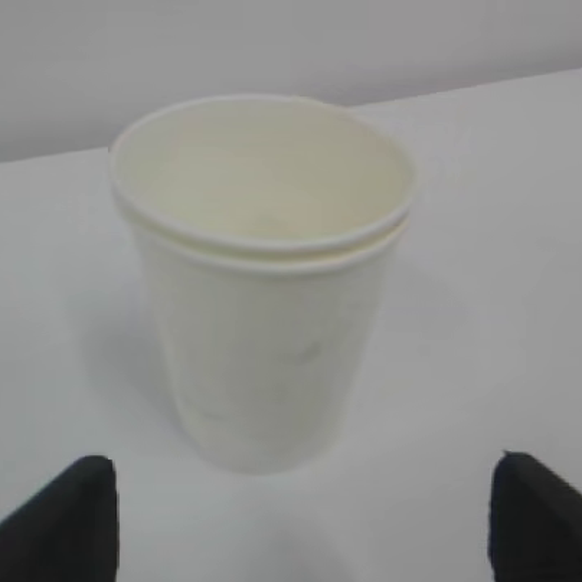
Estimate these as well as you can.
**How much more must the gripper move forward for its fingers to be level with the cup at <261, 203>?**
10.2 cm

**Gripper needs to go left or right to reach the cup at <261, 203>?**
Left

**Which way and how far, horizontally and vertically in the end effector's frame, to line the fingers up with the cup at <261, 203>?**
Left: 1.2 cm, up: 3.1 cm

